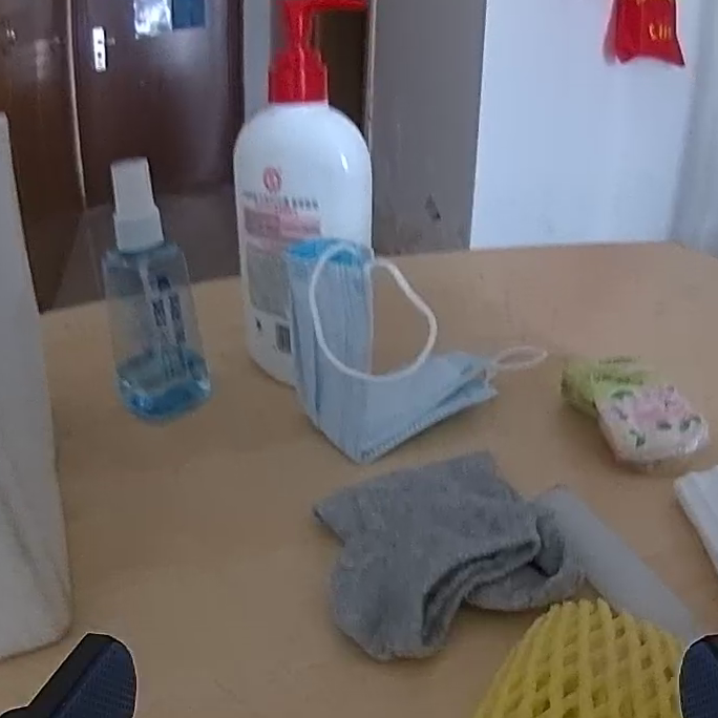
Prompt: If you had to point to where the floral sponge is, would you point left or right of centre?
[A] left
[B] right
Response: [B]

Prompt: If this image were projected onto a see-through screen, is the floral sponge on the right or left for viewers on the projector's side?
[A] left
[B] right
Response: [B]

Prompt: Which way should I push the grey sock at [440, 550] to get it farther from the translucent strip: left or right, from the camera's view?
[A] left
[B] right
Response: [A]

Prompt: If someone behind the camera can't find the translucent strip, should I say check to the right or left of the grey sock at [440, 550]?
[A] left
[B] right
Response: [B]

